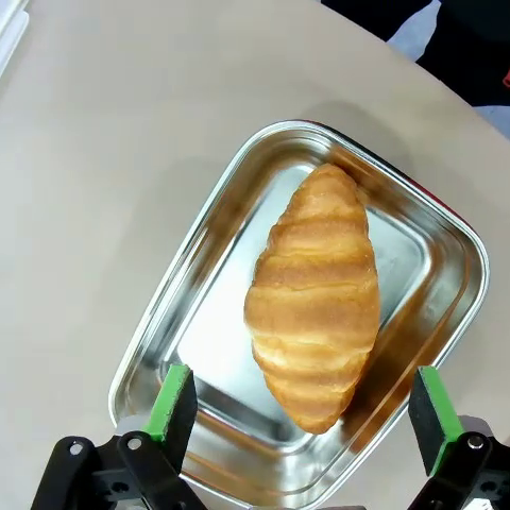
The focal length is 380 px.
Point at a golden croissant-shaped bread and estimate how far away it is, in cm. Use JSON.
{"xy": [311, 302], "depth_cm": 17.2}
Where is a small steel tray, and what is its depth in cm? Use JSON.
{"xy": [248, 456], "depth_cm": 21.6}
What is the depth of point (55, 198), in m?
0.204
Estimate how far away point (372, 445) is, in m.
0.174
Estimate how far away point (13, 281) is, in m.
0.212
